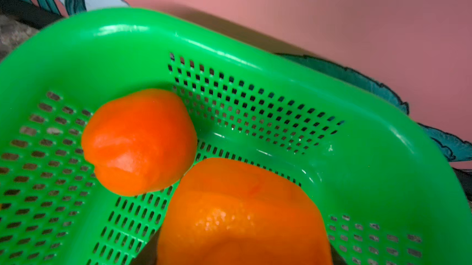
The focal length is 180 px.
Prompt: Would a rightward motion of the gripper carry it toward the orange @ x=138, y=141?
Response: No.

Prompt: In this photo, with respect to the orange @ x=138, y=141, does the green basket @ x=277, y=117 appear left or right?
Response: right

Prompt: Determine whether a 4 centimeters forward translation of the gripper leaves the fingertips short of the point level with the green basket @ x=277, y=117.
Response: Yes.

